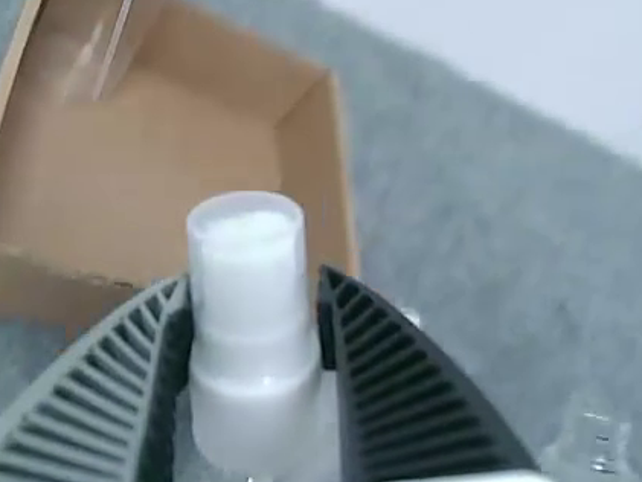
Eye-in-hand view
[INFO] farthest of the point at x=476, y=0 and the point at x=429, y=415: the point at x=476, y=0
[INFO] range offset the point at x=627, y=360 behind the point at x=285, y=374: 15.2 inches
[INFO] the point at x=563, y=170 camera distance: 24.5 inches
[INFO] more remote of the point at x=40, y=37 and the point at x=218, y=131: the point at x=218, y=131
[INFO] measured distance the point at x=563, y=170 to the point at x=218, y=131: 14.3 inches
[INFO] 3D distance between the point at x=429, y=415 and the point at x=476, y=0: 18.3 inches
